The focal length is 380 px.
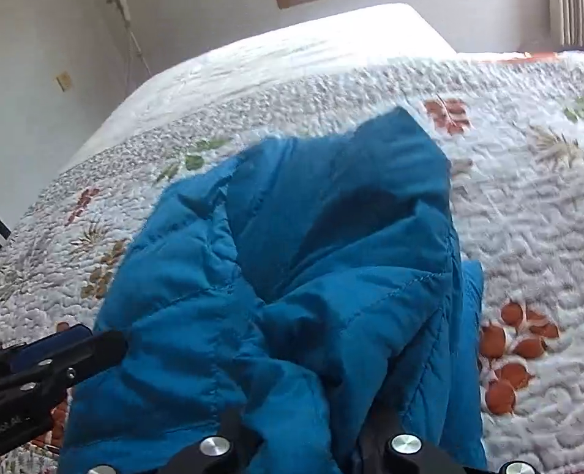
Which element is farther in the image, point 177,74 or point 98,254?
point 177,74

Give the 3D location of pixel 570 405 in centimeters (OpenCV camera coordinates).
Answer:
(16.5, 9.5, 16.0)

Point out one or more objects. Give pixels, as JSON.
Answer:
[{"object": "jacket", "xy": [309, 259]}]

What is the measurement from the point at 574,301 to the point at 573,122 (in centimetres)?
31.3

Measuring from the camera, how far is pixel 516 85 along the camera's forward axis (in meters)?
0.452

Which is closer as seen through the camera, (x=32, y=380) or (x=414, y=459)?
(x=414, y=459)

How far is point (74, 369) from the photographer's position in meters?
0.144

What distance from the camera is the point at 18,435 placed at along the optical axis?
96mm

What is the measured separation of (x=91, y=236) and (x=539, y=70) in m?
0.778

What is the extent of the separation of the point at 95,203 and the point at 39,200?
0.337 m

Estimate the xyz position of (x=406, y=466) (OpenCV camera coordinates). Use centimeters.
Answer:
(2.4, 4.9, 6.7)

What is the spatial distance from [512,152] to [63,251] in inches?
24.07

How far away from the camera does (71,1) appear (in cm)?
145.7

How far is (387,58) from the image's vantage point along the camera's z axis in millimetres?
641

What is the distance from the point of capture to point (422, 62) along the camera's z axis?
56.3 cm

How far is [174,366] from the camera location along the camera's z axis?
15.0cm

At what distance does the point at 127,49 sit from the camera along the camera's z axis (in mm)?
1773

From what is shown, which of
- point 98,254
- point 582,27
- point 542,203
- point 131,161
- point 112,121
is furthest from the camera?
point 582,27
